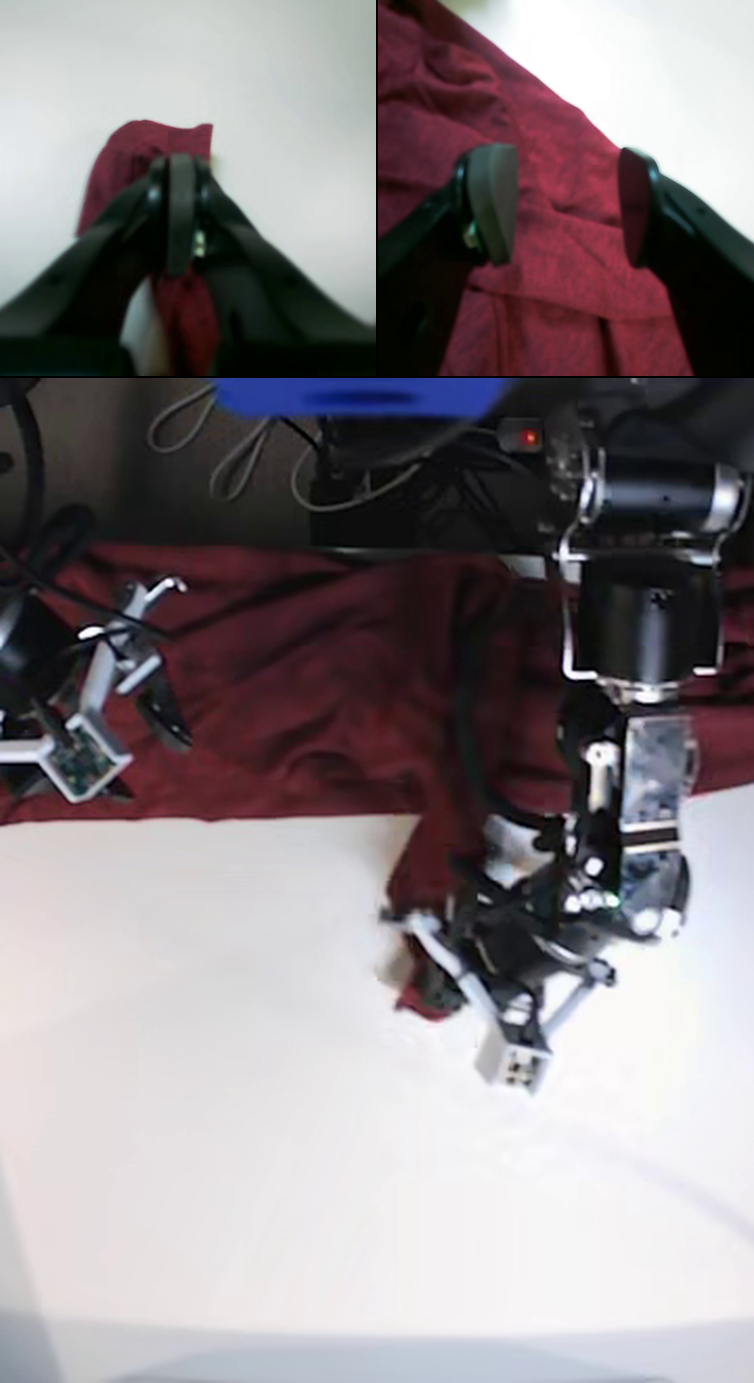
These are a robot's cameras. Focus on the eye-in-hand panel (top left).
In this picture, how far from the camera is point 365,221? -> Approximately 0.170 metres.
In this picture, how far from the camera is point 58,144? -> Approximately 0.125 metres.
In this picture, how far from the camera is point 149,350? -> Approximately 0.119 metres.
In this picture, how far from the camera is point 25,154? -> Approximately 0.121 metres.
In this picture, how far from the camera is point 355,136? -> Approximately 0.177 metres.
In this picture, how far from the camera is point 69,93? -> Approximately 0.130 metres.
